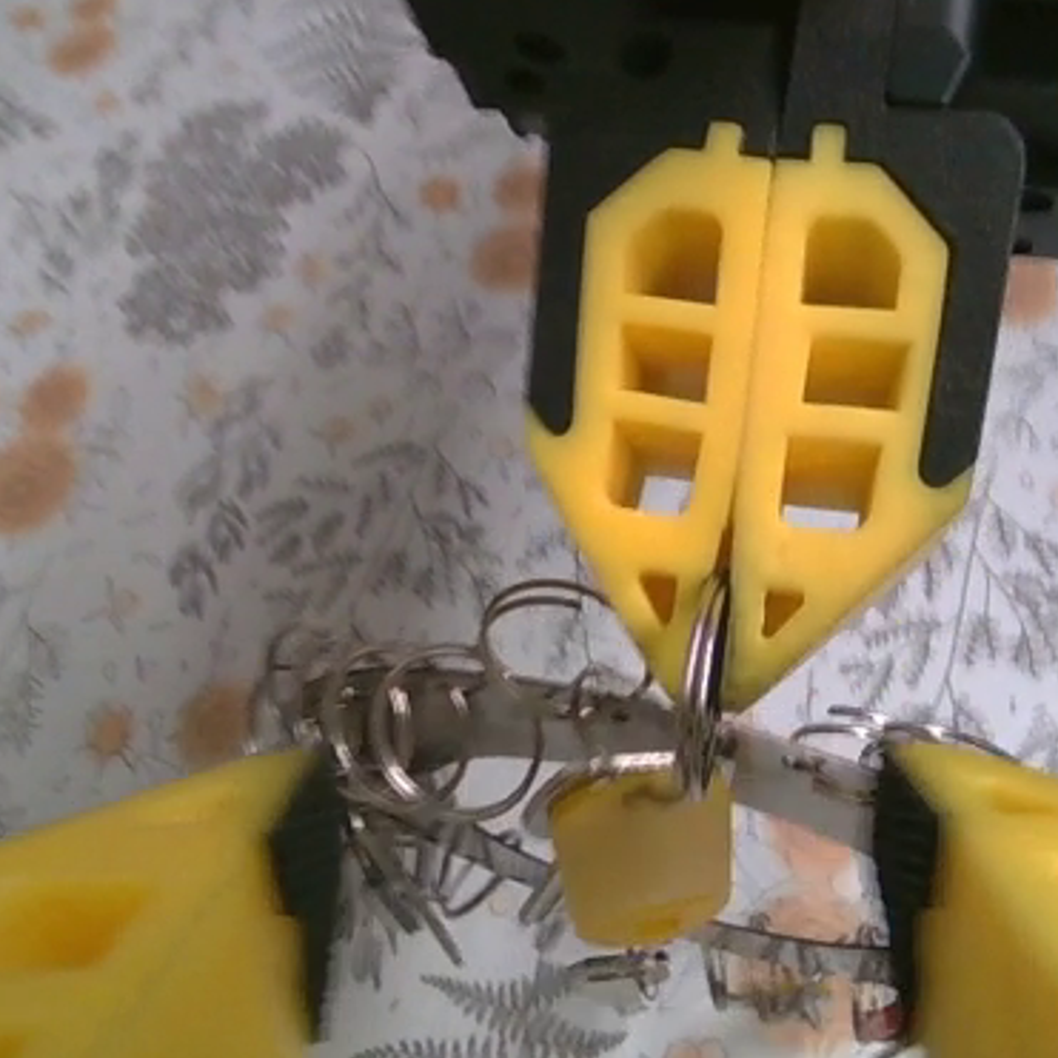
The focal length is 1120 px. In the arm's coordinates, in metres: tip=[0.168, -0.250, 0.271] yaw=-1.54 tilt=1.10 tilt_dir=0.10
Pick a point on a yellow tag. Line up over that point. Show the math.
Yellow tag: pixel (631, 859)
Going straight down, the gripper lands at: (658, 915)
Error right in the picture ~ -0.002 m
Error up in the picture ~ 0.005 m
Picture right, in the arm's axes = (cos(yaw), sin(yaw)) = (cos(-1.54), sin(-1.54)) = (0.031, -1.000)
Picture up, in the arm's axes = (-sin(yaw), cos(yaw)) = (1.000, 0.031)
Move = error right * picture right + error up * picture up = -0.002 * (0.031, -1.000) + 0.005 * (1.000, 0.031) = (0.005, 0.002) m
Goal = tip + move = (0.168, -0.250) + (0.005, 0.002) = (0.173, -0.248) m
Distance to move = sqrt(0.005**2 + 0.002**2) = 0.005 m
Lined up to begin with (within 0.02 m)? 0.005 < 0.02, so yes
